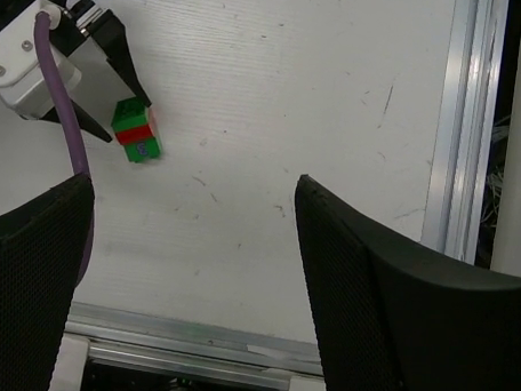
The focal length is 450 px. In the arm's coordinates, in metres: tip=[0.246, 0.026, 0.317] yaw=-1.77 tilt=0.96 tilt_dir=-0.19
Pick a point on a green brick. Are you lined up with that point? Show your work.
Green brick: pixel (144, 150)
Spot straight below the gripper: (211, 172)
Error right in the image ≈ -0.063 m
Error up in the image ≈ 0.021 m
Image right, in the arm's axes = (cos(yaw), sin(yaw)) = (cos(-1.77), sin(-1.77)) = (-0.198, -0.980)
Image up, in the arm's axes = (-sin(yaw), cos(yaw)) = (0.980, -0.198)
Move = error right × image right + error up × image up = -0.063 × (-0.198, -0.980) + 0.021 × (0.980, -0.198) = (0.033, 0.058) m
Goal = tip + move = (0.246, 0.026) + (0.033, 0.058) = (0.279, 0.084) m
Distance to move = √(0.033² + 0.058²) = 0.067 m
Lined up (within 0.02 m)? 0.067 ≥ 0.02, so no
